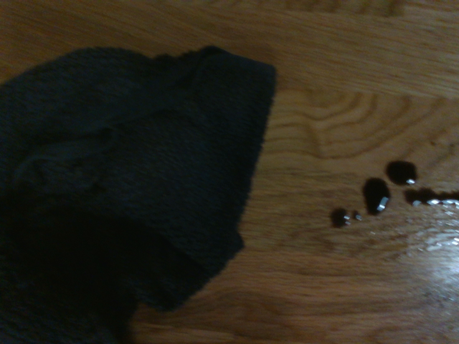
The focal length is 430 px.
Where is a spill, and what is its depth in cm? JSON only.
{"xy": [376, 194], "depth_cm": 25.8}
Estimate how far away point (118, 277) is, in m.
0.22
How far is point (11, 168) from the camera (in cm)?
23.3
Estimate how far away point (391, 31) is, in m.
0.27
